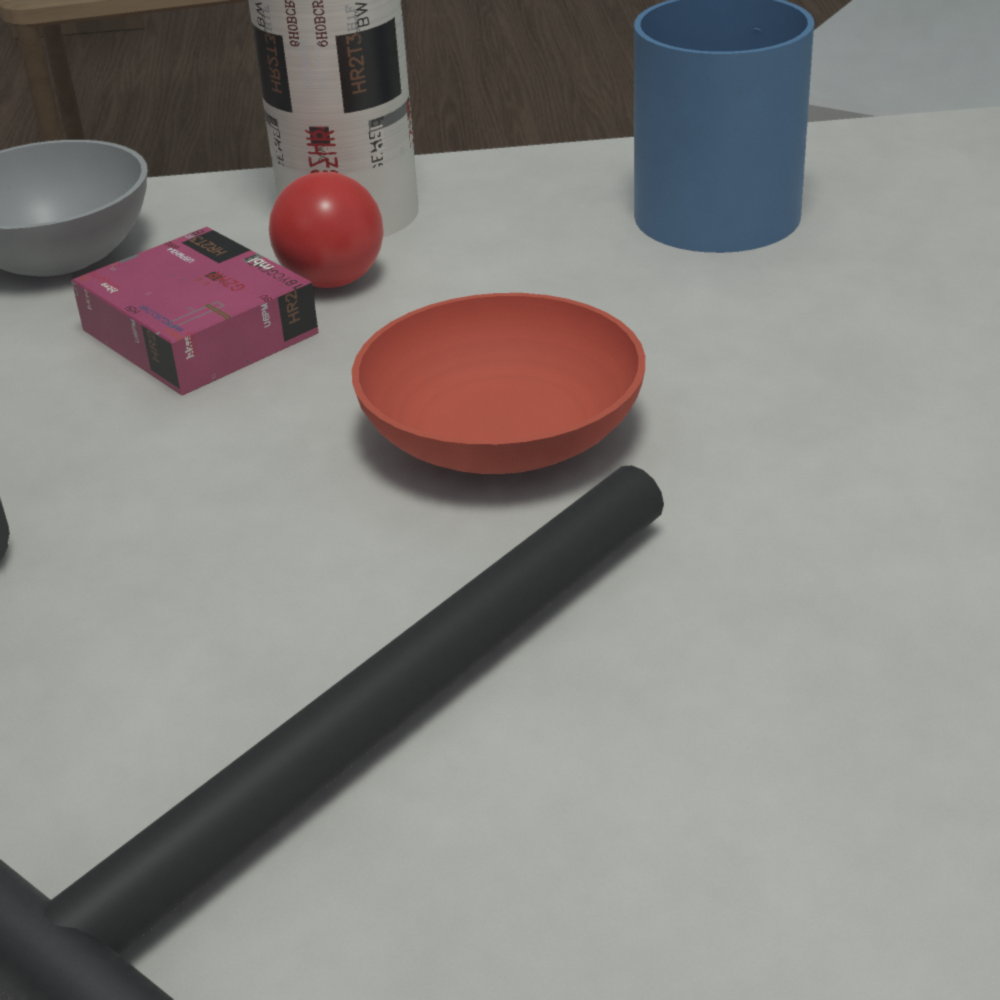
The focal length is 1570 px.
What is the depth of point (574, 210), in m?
0.847
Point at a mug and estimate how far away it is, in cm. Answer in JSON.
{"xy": [720, 122], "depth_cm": 75.8}
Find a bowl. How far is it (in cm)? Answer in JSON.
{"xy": [64, 193], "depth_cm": 85.8}
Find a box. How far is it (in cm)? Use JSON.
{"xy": [196, 308], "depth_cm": 71.7}
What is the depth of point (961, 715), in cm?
51.9
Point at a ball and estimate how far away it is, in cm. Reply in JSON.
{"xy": [326, 229], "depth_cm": 75.0}
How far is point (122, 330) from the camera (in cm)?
72.8
